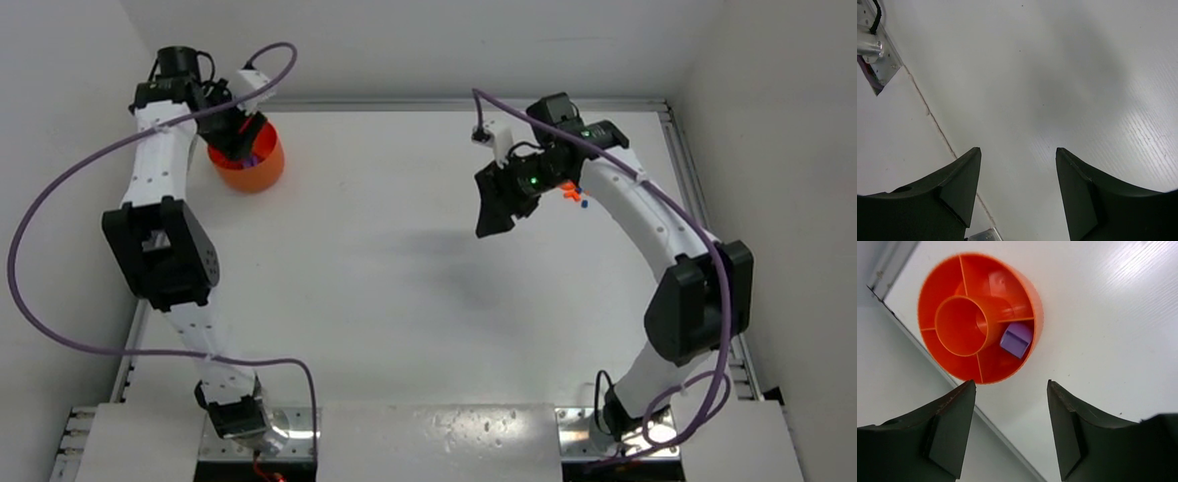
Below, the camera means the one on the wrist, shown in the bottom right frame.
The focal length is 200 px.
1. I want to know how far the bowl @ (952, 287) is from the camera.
0.248 metres
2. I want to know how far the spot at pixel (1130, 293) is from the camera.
0.254 metres
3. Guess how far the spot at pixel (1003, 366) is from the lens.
0.267 metres
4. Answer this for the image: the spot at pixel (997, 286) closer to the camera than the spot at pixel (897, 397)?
Yes
